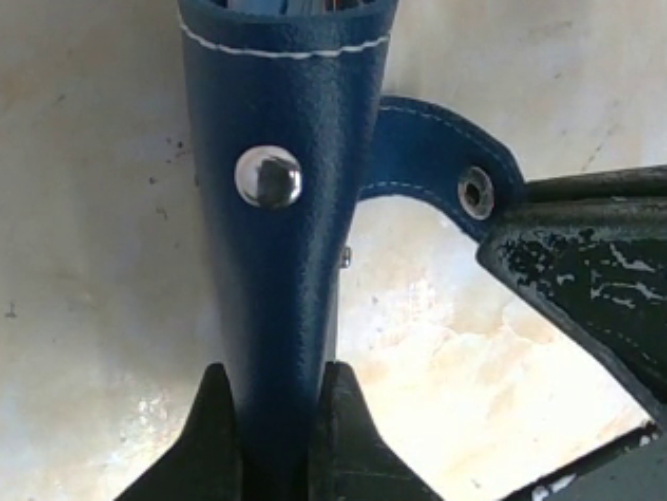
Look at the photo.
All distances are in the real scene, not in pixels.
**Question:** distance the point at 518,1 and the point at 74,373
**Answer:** 0.114 m

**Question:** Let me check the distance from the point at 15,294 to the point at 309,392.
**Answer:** 0.070 m

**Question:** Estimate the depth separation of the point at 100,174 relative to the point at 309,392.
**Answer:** 0.048 m

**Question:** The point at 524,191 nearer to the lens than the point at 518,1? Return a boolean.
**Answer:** True

